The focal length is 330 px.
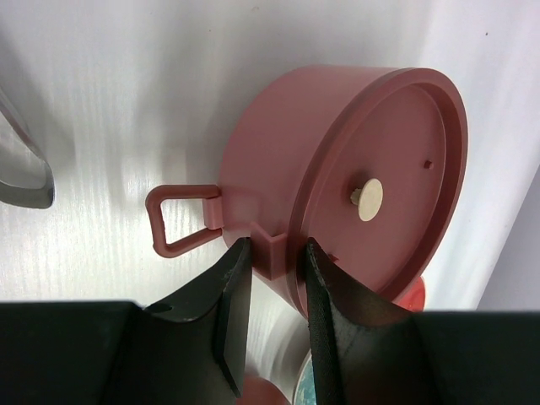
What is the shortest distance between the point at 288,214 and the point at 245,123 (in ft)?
0.196

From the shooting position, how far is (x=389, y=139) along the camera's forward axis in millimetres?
161

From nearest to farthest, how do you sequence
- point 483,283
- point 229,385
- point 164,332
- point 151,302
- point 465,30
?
point 164,332
point 229,385
point 151,302
point 465,30
point 483,283

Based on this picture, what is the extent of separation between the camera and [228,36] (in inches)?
7.06

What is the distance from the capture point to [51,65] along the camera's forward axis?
14.0 cm

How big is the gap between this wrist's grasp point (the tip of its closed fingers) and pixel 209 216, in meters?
0.043

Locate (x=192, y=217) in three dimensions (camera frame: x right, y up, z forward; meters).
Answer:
(-0.051, -0.009, 0.208)

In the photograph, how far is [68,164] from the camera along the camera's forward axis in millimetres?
157

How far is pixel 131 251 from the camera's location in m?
0.192

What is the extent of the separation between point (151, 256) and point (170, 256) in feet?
0.134

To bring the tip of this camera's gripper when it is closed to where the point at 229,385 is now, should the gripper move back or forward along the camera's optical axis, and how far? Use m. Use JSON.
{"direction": "back", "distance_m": 0.067}

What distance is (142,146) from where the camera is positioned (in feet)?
0.571

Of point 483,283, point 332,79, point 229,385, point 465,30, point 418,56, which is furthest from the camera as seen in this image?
point 483,283

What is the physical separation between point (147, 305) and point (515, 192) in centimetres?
60.7

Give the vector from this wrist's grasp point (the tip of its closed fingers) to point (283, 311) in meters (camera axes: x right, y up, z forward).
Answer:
(0.007, -0.080, 0.150)

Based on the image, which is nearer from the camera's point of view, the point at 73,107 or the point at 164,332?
the point at 164,332

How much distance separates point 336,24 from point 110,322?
0.233 m

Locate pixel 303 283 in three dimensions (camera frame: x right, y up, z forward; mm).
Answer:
(12, -35, 142)

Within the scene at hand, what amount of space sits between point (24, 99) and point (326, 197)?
0.136 m

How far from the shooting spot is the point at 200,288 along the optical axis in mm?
89

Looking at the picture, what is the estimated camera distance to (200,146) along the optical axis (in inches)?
7.62

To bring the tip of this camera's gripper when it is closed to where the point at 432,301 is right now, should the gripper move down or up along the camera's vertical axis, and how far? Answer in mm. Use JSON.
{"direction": "down", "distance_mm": 136}

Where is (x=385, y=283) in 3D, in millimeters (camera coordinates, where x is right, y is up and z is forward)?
(72, -52, 214)

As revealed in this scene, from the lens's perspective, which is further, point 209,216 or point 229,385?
point 209,216

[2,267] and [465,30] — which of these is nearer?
[2,267]

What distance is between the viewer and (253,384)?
0.924 feet

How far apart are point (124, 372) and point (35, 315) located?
1.1 centimetres
